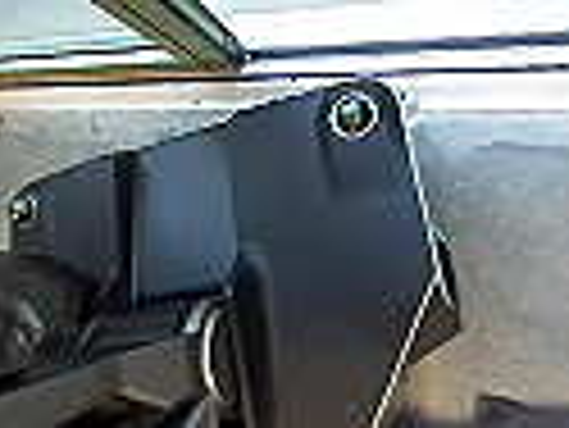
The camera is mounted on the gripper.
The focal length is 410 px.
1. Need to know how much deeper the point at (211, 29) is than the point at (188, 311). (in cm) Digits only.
27.5
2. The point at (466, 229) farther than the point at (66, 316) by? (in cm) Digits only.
19.7
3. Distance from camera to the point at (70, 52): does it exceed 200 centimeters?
Nope
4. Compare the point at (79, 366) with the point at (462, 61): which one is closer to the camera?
point at (79, 366)
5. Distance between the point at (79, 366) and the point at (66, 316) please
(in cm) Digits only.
19.7
